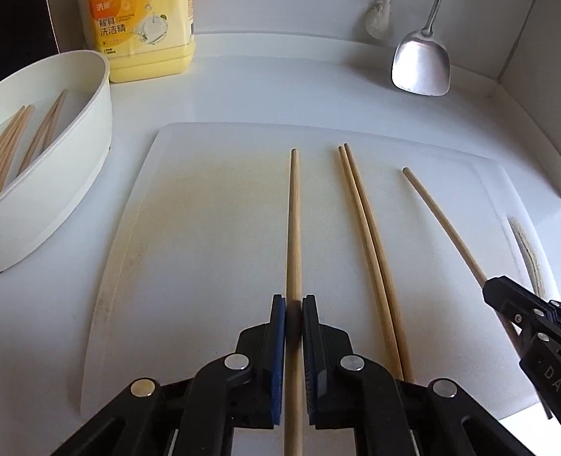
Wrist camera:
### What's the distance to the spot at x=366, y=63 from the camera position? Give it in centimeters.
41.6 centimeters

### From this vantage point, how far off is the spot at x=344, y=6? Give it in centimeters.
35.0 centimeters

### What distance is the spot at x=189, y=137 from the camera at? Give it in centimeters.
26.7 centimeters

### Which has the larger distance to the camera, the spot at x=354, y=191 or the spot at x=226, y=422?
the spot at x=354, y=191

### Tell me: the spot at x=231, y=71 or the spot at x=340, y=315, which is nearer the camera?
the spot at x=340, y=315

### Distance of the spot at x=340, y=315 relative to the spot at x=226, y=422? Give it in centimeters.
13.6 centimeters

